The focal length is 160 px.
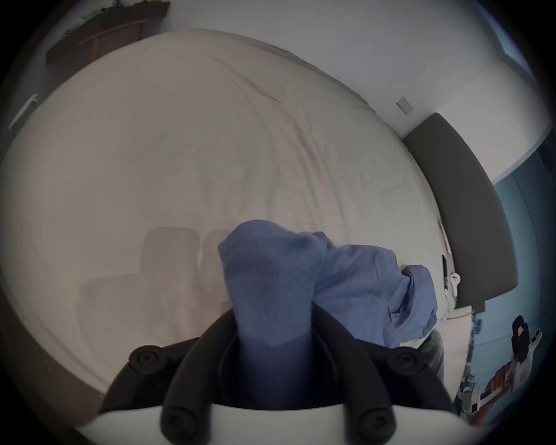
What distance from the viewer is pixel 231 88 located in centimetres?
22.7

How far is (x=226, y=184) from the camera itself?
0.521 ft

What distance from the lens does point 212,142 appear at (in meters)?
0.168

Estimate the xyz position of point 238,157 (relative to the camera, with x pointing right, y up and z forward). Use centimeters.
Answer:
(-4.6, 7.6, 17.6)

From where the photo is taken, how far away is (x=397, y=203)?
350 mm

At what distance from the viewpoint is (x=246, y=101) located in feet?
0.743

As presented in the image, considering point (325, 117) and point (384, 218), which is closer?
point (384, 218)

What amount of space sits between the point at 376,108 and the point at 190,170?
4.999 ft

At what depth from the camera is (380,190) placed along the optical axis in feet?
1.049

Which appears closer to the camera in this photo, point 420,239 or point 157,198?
point 157,198

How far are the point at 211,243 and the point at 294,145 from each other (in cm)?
18.4

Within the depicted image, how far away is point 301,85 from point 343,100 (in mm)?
296

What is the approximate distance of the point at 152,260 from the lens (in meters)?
0.107

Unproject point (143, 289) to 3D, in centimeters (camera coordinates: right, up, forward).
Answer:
(-10.8, -5.3, 9.6)

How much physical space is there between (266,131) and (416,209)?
0.547 metres

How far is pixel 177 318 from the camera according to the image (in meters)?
0.100
